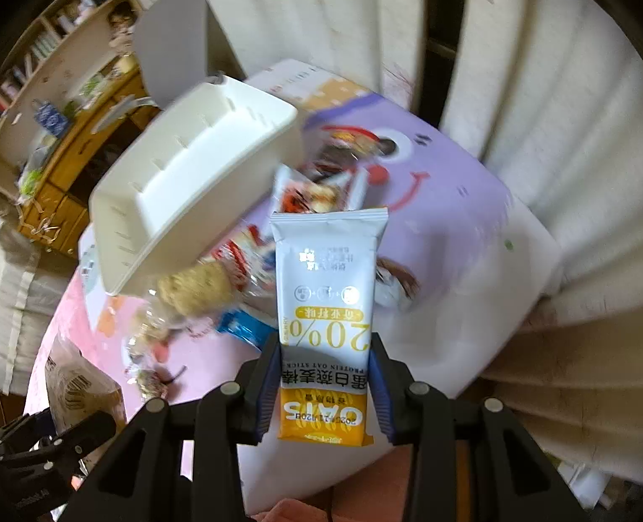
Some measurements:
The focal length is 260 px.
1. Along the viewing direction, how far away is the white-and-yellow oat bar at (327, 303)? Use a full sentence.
The white-and-yellow oat bar at (327, 303) lies at roughly 11.2 centimeters from the camera.
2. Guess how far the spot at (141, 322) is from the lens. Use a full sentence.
From where the picture was taken, the spot at (141, 322) is about 25.9 centimeters away.
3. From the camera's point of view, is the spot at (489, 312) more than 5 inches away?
Yes
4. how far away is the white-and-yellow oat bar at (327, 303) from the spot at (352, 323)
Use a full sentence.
Between the spot at (352, 323) and the white-and-yellow oat bar at (327, 303), the distance is 1.4 centimeters.
